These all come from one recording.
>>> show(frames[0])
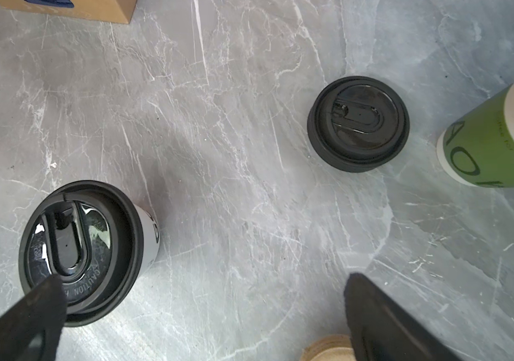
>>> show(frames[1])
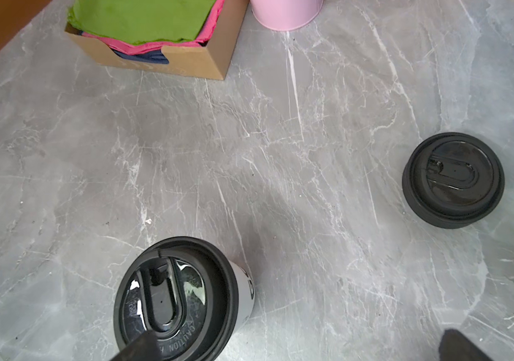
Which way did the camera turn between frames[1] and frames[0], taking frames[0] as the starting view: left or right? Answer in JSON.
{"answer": "left"}
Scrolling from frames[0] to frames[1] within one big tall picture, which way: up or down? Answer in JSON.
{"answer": "up"}
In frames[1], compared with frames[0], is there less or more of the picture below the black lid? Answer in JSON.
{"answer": "less"}
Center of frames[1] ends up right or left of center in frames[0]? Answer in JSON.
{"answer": "left"}
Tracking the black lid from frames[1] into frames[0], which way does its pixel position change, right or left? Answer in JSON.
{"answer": "left"}
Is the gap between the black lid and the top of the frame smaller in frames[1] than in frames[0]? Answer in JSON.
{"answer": "no"}
